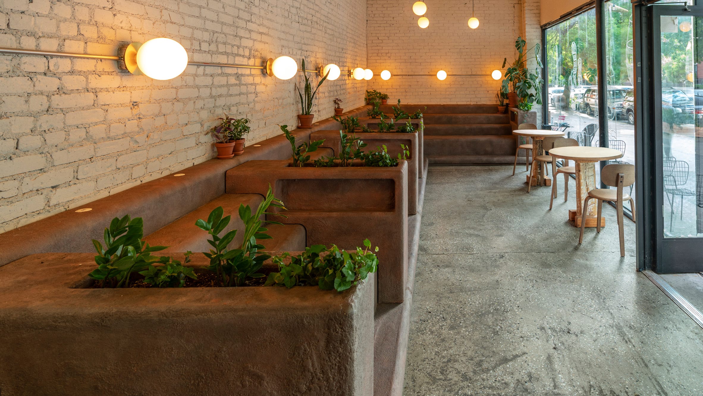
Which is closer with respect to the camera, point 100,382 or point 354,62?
point 100,382

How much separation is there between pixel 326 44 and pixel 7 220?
6323 millimetres

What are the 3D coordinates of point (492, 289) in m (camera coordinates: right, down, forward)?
(1.03, 0.67, 3.70)

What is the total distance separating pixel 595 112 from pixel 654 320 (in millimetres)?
4230

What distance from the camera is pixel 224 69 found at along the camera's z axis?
4.17 m

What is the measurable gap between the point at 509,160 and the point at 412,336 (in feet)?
22.7

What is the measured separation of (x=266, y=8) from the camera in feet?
16.8

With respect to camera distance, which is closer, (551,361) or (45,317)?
(45,317)

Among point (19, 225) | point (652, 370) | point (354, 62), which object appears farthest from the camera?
point (354, 62)

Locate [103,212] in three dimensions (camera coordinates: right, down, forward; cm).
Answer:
(-117, 7, 238)

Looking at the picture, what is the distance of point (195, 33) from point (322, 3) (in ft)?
13.8

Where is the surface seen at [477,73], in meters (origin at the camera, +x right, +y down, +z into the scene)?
(2.94, -2.90, 11.77)

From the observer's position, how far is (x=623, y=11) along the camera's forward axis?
5.72 m

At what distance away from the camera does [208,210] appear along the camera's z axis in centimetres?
311

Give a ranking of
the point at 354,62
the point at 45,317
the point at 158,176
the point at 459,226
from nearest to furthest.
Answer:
the point at 45,317 → the point at 158,176 → the point at 459,226 → the point at 354,62

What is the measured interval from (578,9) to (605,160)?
10.5 ft

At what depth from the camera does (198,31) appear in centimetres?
372

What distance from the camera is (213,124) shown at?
4035 mm

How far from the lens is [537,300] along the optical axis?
137 inches

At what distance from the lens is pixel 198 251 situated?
255cm

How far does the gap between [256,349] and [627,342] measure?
2486 mm

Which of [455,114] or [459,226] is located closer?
[459,226]

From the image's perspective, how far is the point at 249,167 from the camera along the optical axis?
12.2 ft
